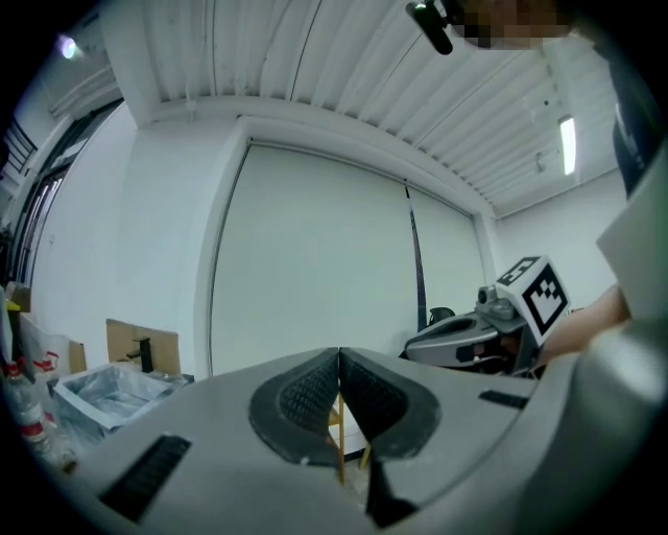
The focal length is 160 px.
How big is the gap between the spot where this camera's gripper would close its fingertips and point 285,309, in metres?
0.937

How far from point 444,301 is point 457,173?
1742mm

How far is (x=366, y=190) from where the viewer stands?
1.421 meters

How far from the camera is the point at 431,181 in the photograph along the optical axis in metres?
1.594

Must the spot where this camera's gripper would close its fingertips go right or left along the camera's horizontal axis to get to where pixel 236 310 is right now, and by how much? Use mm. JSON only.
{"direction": "left", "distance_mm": 610}

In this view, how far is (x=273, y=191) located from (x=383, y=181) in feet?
3.769

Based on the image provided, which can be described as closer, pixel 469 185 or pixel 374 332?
pixel 374 332

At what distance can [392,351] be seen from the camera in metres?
1.176

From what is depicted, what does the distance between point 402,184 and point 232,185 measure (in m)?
1.739

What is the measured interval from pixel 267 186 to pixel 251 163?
0.296 metres

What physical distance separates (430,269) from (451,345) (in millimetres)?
1596

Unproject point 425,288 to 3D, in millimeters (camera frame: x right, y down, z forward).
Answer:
(871, 205, 1394)

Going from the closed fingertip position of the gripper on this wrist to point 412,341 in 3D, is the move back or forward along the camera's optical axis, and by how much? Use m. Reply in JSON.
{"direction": "forward", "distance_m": 0.063}

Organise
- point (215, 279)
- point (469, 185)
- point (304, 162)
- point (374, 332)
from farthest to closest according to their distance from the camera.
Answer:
point (469, 185), point (304, 162), point (374, 332), point (215, 279)

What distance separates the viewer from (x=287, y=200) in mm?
1124

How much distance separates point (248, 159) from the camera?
3.541 ft

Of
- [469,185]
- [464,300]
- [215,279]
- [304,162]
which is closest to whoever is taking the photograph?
[215,279]

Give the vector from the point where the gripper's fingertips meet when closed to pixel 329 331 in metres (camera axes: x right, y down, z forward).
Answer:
(-0.049, 0.386, 0.922)

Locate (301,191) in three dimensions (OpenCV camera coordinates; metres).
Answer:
(-0.275, -0.614, 1.180)

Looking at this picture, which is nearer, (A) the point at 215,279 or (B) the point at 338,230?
(A) the point at 215,279

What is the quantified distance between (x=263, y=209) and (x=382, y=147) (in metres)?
1.272

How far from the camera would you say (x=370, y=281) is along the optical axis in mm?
1221

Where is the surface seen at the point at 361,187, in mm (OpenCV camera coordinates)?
(254, -775, 1410)

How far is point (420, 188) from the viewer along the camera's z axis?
67.03 inches

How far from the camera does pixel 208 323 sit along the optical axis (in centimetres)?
75.2

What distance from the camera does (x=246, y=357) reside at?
0.804 metres
